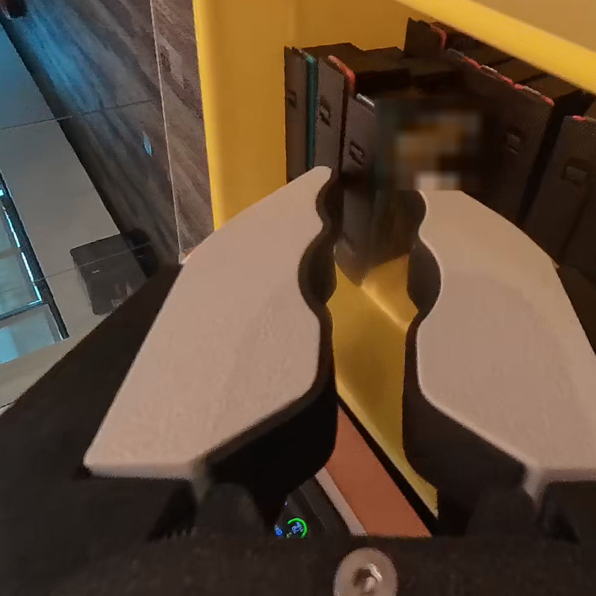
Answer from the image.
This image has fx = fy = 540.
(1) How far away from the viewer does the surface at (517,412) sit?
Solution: 6.9 centimeters.
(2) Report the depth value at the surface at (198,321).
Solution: 8.7 centimeters.
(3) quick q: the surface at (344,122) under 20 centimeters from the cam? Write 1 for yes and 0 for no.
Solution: 1
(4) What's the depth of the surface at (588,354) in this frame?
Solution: 7.5 centimeters.
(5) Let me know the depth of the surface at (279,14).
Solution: 13.7 centimeters.
